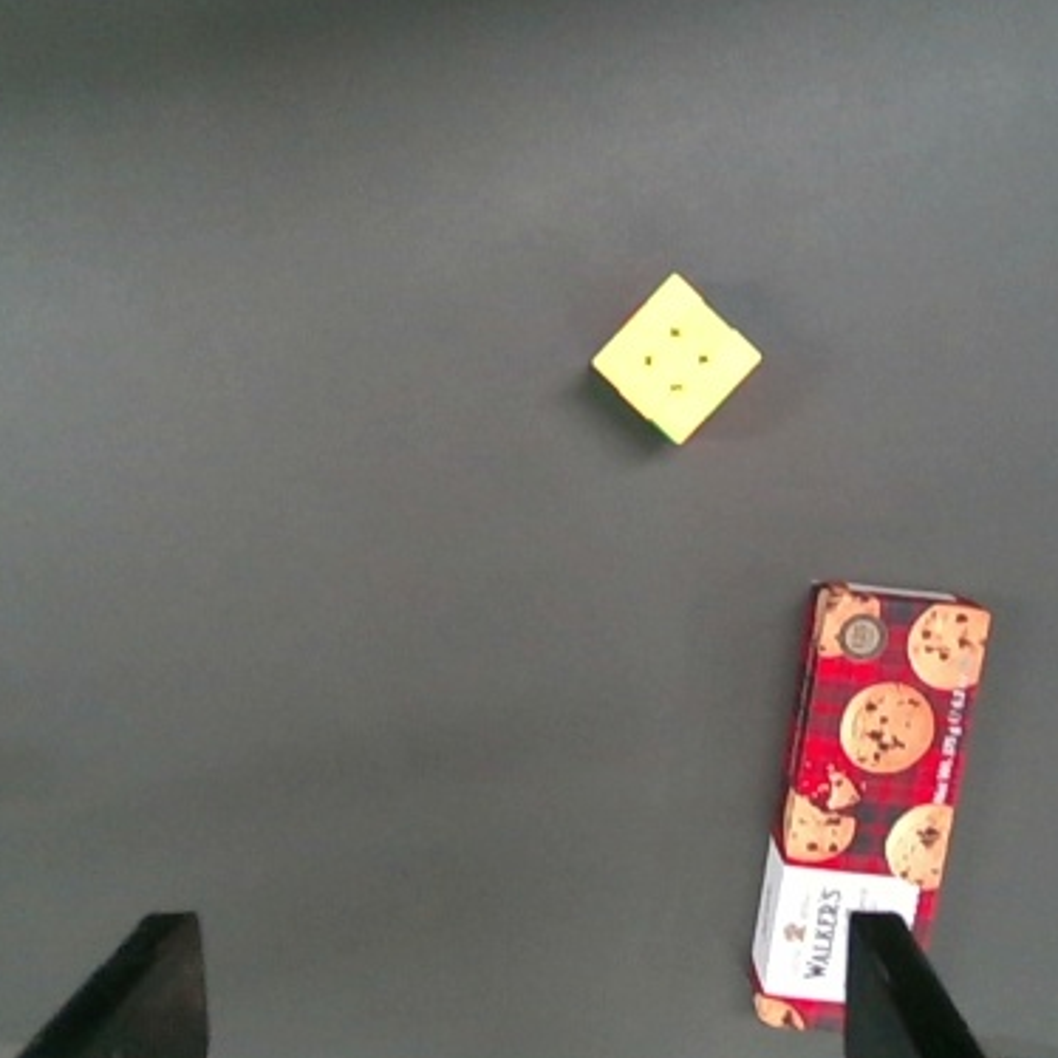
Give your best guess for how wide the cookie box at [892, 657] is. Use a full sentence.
The estimated width of the cookie box at [892, 657] is 0.089 m.
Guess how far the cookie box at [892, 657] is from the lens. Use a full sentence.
The distance between the camera and the cookie box at [892, 657] comes out to 0.543 m.
